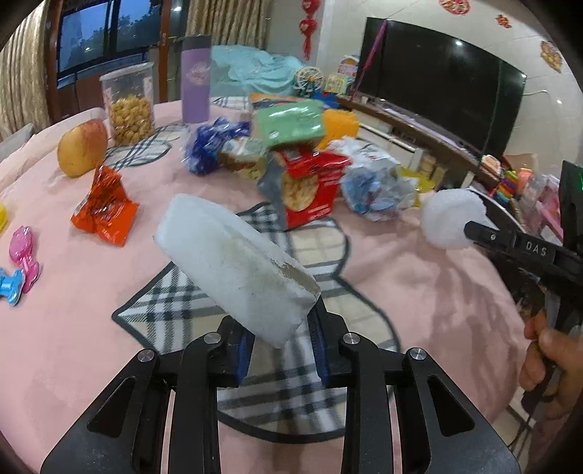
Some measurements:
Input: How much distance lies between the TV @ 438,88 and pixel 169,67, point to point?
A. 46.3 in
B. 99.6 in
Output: B
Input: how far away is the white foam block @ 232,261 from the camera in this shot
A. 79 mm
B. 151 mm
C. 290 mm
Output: A
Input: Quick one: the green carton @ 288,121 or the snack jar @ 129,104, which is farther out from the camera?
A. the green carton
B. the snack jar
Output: B
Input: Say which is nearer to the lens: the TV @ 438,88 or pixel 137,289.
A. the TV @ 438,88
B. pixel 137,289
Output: B
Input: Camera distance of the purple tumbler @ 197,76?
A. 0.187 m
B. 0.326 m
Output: B
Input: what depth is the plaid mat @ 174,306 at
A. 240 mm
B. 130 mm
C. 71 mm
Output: B
